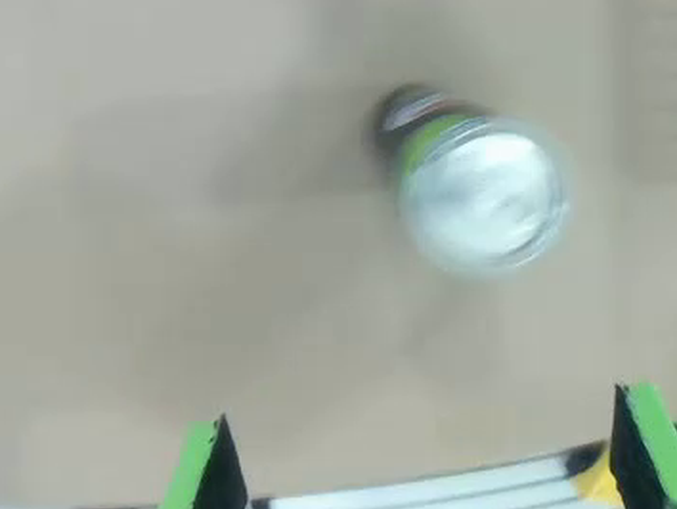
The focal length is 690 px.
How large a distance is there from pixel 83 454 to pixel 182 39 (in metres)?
0.262

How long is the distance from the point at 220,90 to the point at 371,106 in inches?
3.08

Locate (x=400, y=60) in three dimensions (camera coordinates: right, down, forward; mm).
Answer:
(31, -99, 345)

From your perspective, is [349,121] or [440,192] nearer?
[440,192]

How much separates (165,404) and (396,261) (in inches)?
6.41

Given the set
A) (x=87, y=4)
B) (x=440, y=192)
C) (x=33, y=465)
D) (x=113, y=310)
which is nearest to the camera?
(x=440, y=192)

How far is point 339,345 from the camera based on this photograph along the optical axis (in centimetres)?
39.8

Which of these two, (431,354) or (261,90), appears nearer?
(261,90)

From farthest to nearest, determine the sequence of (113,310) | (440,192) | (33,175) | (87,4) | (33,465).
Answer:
1. (33,465)
2. (113,310)
3. (33,175)
4. (87,4)
5. (440,192)

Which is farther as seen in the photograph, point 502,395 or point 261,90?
point 502,395

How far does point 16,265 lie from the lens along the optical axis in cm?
36.7

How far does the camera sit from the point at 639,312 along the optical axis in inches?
16.10

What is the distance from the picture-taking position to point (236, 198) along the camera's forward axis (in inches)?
14.31

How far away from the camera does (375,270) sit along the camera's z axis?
0.384 metres

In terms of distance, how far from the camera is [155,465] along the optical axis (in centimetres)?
41.8

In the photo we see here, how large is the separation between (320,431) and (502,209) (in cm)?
23.4

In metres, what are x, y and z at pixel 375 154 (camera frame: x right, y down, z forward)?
(0.019, -0.052, 0.361)

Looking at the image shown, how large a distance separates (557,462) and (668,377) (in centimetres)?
21.7

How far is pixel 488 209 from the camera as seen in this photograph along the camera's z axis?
0.230 meters

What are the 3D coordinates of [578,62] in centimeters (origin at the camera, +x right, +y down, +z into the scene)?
(13.0, -10.4, 35.2)

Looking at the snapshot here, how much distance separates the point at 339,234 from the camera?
375 millimetres

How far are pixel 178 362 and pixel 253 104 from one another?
0.507 ft

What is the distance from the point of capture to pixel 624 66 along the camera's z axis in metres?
0.355
